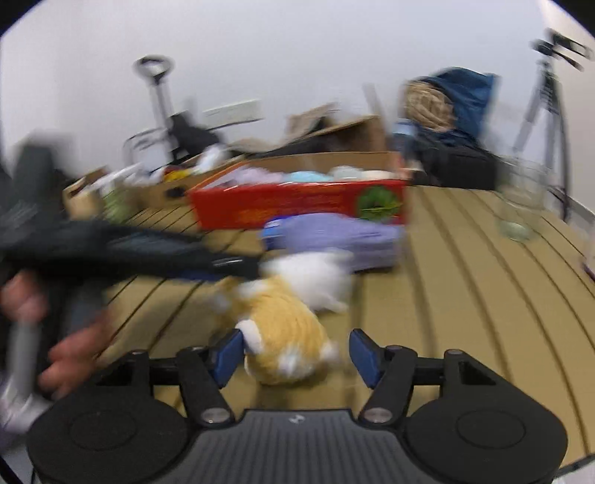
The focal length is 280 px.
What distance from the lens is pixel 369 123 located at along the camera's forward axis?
63.2 centimetres

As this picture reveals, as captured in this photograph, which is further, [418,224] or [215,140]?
[215,140]

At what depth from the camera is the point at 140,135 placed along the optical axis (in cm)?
111.4

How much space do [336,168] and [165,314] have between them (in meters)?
0.355

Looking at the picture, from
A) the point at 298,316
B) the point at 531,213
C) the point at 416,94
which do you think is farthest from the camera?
the point at 416,94

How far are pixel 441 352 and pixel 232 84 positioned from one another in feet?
3.945

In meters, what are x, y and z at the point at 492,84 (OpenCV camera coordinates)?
(0.646, -0.616, 0.592)

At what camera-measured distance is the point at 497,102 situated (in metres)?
0.761

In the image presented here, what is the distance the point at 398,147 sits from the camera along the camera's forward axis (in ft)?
2.049

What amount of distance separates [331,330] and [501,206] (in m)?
0.309

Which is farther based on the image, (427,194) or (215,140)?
(215,140)

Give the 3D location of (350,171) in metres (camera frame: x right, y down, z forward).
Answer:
(0.086, -0.164, 0.439)

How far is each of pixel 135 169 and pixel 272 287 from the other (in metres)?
0.647

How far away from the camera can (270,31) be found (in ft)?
2.627

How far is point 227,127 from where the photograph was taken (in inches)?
41.94

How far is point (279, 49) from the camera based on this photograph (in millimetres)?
844

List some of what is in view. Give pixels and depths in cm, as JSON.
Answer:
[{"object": "toy", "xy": [286, 335], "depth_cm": 15.3}]

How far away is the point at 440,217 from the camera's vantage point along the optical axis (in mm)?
377
